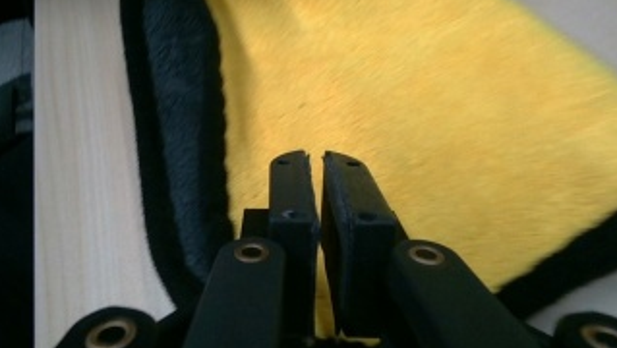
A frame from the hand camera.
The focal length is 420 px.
Please estimate how far the folded yellow towel at <443, 68> lies from pixel <440, 103>. Measure in m.
about 0.019 m
Please estimate how far pixel <590, 174> lies from pixel <82, 256>. Measure in m.
about 0.165 m
Please estimate how far pixel <285, 142> lies from pixel <345, 124>. Measure in m.
about 0.021 m
Please estimate how far pixel <205, 120> lies from pixel <157, 209>. Measure in m.
about 0.037 m
Depth to pixel <590, 174>, please. Measure in m.
about 0.109 m
How far away does pixel <440, 103> sit from the point where this was shot in m?
about 0.139 m
